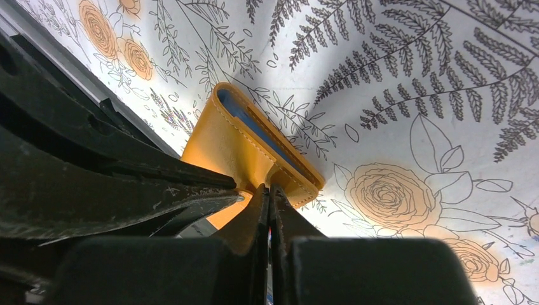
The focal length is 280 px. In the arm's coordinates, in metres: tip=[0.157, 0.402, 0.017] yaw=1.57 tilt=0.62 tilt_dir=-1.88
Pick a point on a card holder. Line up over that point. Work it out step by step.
Card holder: pixel (236, 146)
Where the gripper would land: (285, 173)
Gap right in the image ≈ -0.021 m
Gap up in the image ≈ 0.021 m
Image right, in the arm's axes = (cos(yaw), sin(yaw)) = (cos(1.57), sin(1.57)) = (0.001, 1.000)
Image up, in the arm's axes = (-sin(yaw), cos(yaw)) = (-1.000, 0.001)
Move = gap right × image right + gap up × image up = -0.021 × (0.001, 1.000) + 0.021 × (-1.000, 0.001) = (-0.021, -0.021) m
Target = tip + move = (0.157, 0.402) + (-0.021, -0.021) = (0.136, 0.381) m
Length of the move = √((-0.021)² + (-0.021)²) = 0.030 m
Lined up already (within 0.02 m)? 0.030 ≥ 0.02, so no
